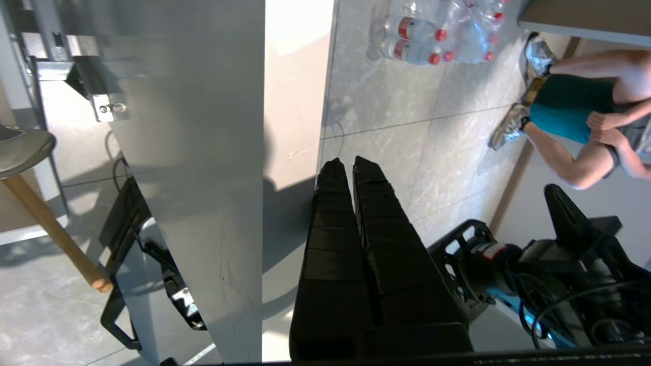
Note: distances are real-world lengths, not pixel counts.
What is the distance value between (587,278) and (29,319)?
3.747 feet

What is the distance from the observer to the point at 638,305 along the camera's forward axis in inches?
14.85

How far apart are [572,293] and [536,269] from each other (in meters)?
0.048

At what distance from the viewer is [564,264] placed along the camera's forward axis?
39.9 centimetres

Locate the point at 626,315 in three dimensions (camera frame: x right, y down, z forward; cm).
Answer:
(35.6, 15.1, 38.4)

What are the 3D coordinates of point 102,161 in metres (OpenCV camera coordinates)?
(-0.514, -0.061, 0.770)

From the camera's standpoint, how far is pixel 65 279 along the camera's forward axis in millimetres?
815

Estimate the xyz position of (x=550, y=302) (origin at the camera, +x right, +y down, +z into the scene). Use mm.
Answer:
(304, 154, 437)

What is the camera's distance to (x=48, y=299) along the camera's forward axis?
81.6 centimetres

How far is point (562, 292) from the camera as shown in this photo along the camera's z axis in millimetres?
422

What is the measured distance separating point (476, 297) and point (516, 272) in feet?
0.376

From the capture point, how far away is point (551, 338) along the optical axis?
0.488 metres

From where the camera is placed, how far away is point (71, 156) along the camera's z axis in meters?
0.729

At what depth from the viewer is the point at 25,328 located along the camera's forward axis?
0.814 metres

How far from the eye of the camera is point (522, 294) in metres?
0.495
